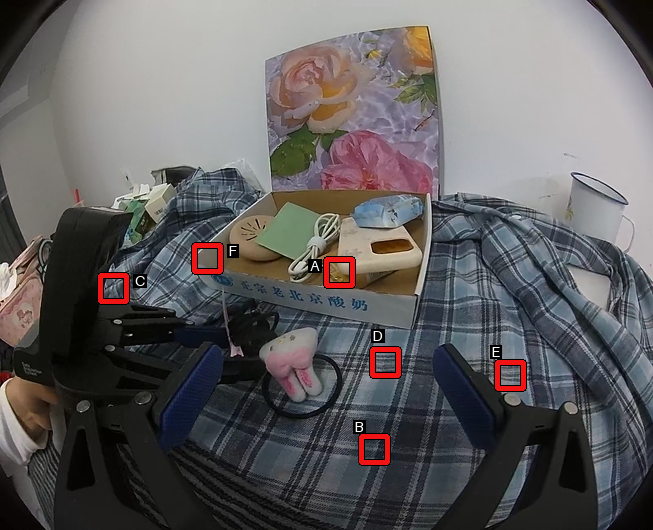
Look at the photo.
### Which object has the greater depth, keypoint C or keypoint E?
keypoint C

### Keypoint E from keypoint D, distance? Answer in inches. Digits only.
3.8

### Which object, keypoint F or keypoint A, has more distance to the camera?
keypoint F

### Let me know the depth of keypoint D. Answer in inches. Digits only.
6.6

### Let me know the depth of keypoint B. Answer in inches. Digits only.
4.7

